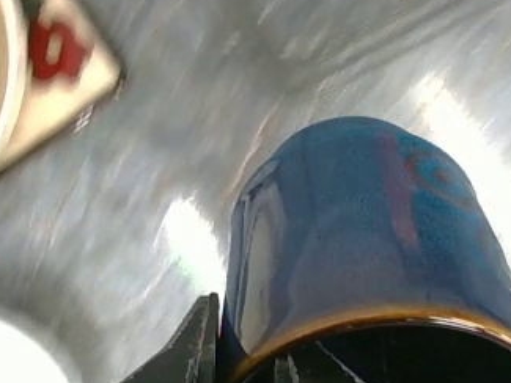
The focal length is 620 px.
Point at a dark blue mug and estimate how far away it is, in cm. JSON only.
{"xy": [368, 262], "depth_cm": 10.6}
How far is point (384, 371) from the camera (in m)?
0.156
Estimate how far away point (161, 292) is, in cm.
35.6
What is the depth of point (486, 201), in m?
0.351
